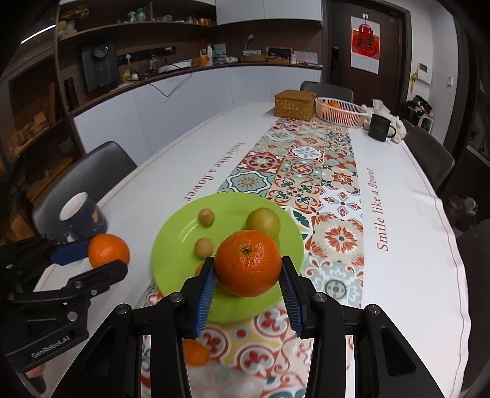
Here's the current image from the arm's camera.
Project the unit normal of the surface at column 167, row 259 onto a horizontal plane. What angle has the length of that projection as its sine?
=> 21 degrees
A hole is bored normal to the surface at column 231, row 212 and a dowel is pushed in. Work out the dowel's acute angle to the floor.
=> 70 degrees
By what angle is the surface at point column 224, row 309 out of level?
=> 14 degrees
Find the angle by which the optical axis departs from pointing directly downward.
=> 49 degrees
